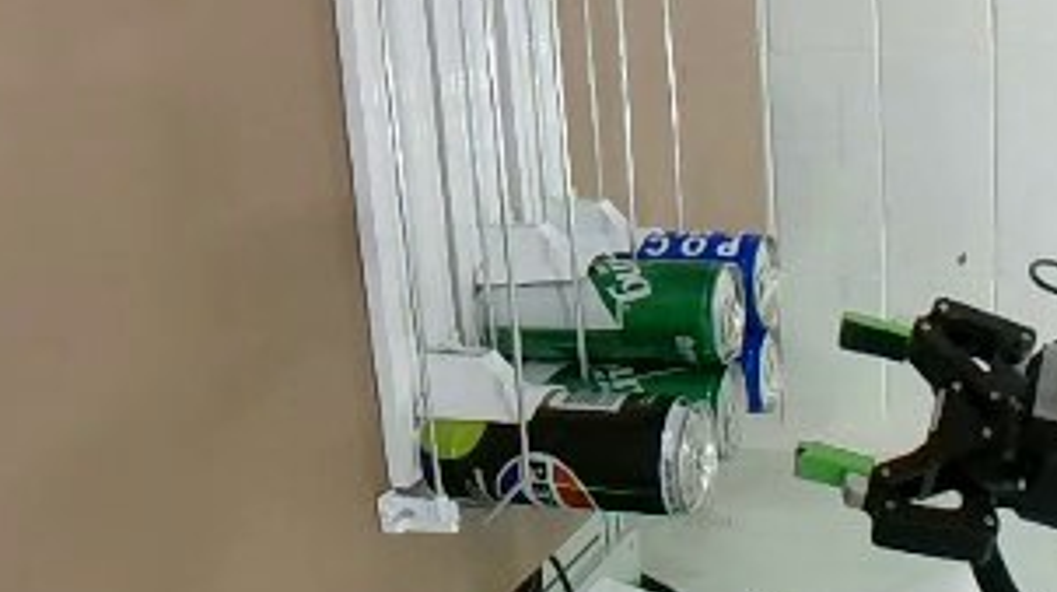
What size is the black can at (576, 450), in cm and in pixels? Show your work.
Real size ≈ 13.7 cm
Edge pixels: (428, 444), (718, 457)
Size in the image = sqrt((718 - 428)^2 + (457 - 444)^2) = 290 px
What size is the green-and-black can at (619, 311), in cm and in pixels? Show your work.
Real size ≈ 13.0 cm
Edge pixels: (491, 311), (743, 311)
Size in the image = 743 - 491 = 252 px
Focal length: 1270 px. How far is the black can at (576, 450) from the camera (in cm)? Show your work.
Distance from the camera = focal length * real size / size in the image = 1270 * 13.7 / 290 = 60.0 cm
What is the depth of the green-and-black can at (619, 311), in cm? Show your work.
Distance from the camera = focal length * real size / size in the image = 1270 * 13.0 / 252 = 65.5 cm
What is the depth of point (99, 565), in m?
0.425
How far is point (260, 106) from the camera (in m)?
0.491
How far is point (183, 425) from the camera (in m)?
0.464
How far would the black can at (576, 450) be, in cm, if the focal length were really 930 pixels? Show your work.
Distance from the camera = focal length * real size / size in the image = 930 * 13.7 / 290 = 43.9 cm
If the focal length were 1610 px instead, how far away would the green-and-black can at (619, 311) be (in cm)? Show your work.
Distance from the camera = focal length * real size / size in the image = 1610 * 13.0 / 252 = 83.1 cm
